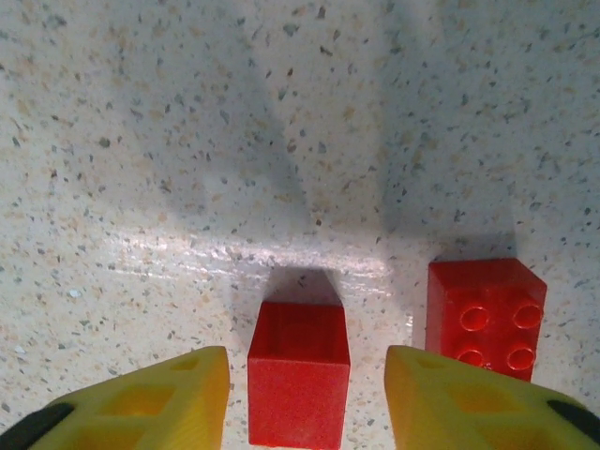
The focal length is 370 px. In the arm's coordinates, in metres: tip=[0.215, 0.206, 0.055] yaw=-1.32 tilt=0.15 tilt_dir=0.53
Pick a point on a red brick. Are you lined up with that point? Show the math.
Red brick: pixel (298, 370)
Spot straight below the gripper: (311, 283)
Offset right in the image ≈ -0.004 m
Offset up in the image ≈ -0.015 m
Image right, in the arm's axes = (cos(yaw), sin(yaw)) = (cos(-1.32), sin(-1.32)) = (0.248, -0.969)
Image up, in the arm's axes = (-sin(yaw), cos(yaw)) = (0.969, 0.248)
Move = offset right × image right + offset up × image up = -0.004 × (0.248, -0.969) + (-0.015) × (0.969, 0.248) = (-0.016, 0.000) m
New position = tip + move = (0.215, 0.206) + (-0.016, 0.000) = (0.199, 0.206) m
Distance to move = √((-0.016)² + 0.000²) = 0.016 m
Lined up (within 0.02 m)? 0.016 < 0.02, so yes
